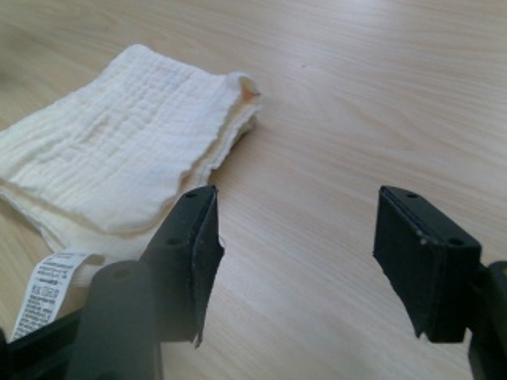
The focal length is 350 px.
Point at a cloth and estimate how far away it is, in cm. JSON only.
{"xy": [94, 163], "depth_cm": 20.8}
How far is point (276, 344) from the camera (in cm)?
14.7
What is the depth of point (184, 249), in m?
0.07
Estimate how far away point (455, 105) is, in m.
0.22
